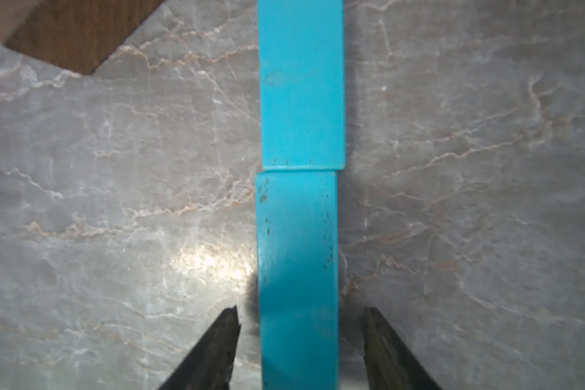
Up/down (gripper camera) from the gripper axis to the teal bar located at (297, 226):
Up
